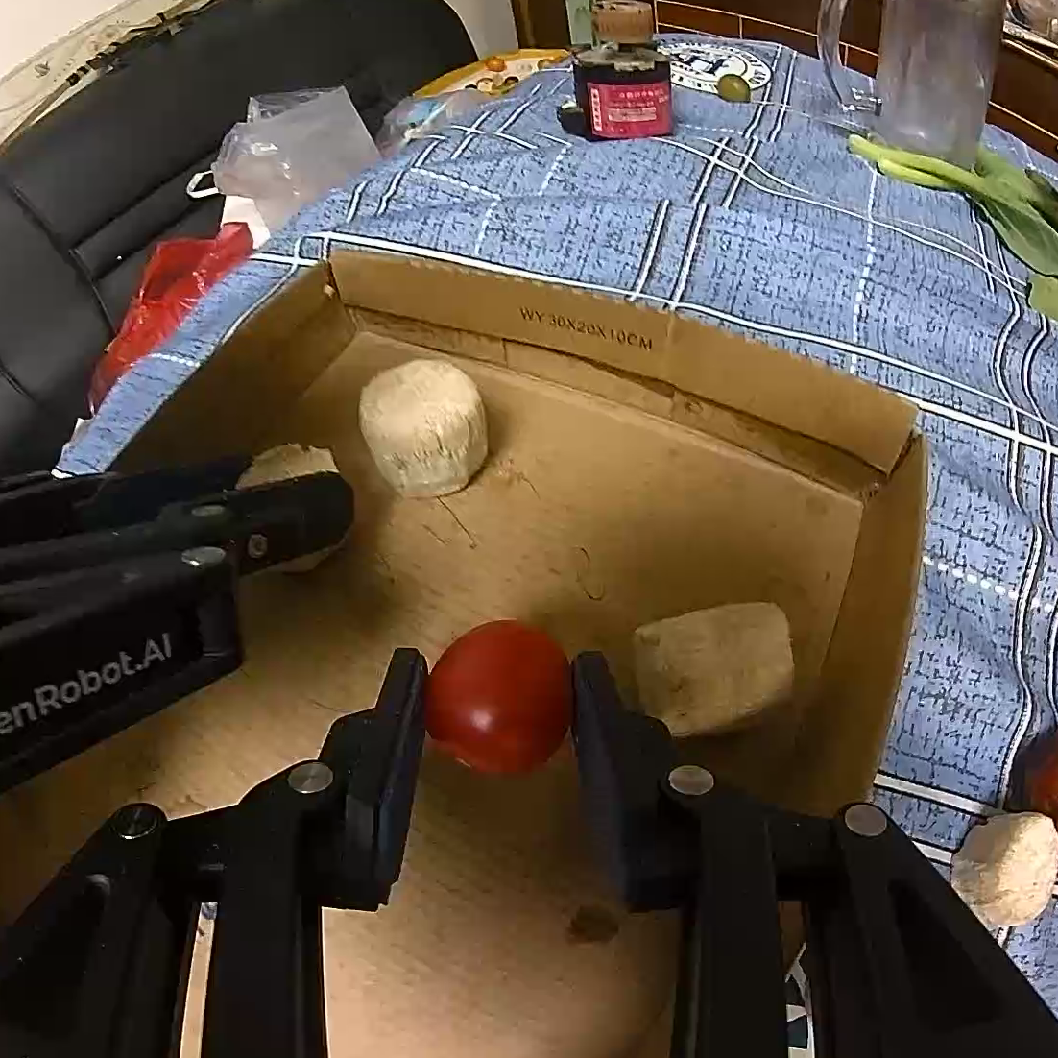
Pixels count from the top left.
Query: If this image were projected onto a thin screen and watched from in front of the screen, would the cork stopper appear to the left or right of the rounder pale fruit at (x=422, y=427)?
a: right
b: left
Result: a
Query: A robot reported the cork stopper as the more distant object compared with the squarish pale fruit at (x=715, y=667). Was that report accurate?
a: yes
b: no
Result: a
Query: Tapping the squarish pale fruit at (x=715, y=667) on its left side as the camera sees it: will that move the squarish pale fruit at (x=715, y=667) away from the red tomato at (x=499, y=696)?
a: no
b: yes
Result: b
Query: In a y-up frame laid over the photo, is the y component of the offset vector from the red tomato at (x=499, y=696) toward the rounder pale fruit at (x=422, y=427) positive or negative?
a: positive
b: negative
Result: a
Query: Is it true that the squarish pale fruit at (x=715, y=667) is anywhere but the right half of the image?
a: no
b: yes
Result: a
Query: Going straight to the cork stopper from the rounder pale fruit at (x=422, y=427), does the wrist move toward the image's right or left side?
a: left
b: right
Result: b
